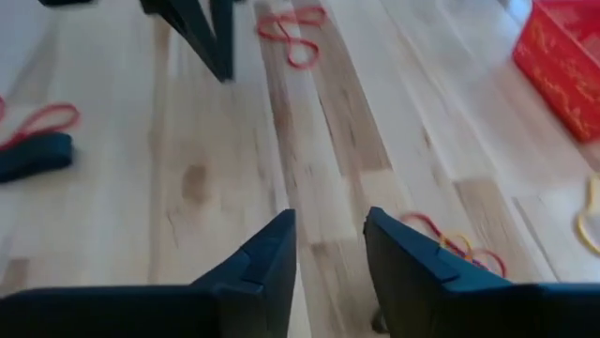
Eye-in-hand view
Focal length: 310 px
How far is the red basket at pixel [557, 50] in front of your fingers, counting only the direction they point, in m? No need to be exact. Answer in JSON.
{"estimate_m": 0.20}
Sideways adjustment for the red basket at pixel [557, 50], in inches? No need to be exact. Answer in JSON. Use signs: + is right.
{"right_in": 9}
